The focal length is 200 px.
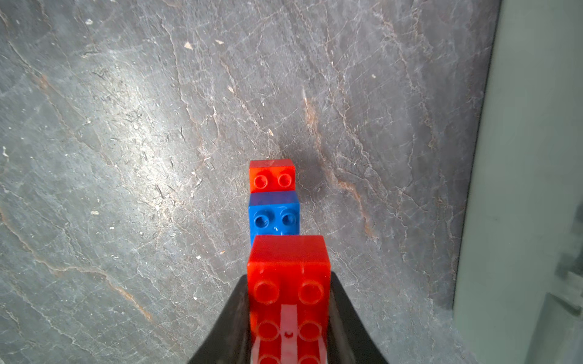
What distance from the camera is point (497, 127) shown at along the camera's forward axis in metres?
0.190

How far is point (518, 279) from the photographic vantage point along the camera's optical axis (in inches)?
7.56

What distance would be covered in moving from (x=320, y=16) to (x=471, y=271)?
0.309 metres

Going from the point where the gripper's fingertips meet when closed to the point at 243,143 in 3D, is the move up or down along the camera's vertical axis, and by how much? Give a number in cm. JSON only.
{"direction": "up", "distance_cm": 7.8}

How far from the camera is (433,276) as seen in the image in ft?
0.892

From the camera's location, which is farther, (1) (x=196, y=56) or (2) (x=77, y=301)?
(2) (x=77, y=301)

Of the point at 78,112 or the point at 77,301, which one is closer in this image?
the point at 78,112

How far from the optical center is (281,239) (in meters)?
0.089

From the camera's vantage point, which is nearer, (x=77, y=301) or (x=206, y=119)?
(x=206, y=119)

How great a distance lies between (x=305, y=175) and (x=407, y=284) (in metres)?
0.207

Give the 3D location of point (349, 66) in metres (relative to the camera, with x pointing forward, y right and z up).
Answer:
(0.178, 0.054, 0.089)

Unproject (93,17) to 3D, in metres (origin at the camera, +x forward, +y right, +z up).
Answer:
(0.146, -0.139, 0.106)

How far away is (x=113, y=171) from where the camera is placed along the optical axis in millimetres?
179

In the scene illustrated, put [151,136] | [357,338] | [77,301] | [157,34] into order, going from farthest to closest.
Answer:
[77,301]
[151,136]
[157,34]
[357,338]

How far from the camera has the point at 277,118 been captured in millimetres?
183

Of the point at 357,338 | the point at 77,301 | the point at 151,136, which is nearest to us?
the point at 357,338

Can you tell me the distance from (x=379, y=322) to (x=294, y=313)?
283 mm

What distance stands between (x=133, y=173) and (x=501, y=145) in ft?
1.104

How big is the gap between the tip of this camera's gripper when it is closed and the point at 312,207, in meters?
0.125

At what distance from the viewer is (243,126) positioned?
182 millimetres

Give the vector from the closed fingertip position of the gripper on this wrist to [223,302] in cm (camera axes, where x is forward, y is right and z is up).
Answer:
(14.5, -7.5, -8.9)

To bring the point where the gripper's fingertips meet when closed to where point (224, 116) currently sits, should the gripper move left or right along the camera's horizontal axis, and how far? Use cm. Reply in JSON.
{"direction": "left", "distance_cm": 5.5}

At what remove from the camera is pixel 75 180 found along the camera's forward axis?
0.582 feet

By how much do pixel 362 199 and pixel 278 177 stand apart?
121 millimetres

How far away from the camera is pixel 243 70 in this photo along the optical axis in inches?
6.63

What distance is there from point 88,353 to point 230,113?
309 millimetres

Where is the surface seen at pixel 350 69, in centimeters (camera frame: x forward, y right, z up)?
(17.9, 5.6, 8.7)
